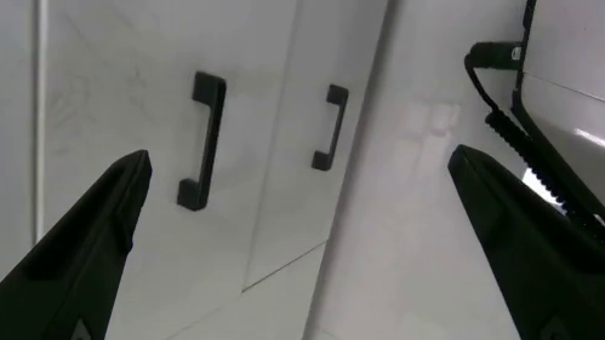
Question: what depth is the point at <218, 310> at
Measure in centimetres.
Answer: approx. 36.9 centimetres

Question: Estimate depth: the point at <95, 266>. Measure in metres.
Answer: approx. 0.084 metres

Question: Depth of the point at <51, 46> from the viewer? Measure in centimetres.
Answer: approx. 19.1 centimetres

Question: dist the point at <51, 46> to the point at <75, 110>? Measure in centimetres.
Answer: approx. 3.4 centimetres

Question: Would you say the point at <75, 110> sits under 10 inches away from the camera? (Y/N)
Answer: Y

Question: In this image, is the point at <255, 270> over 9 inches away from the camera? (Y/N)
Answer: Y

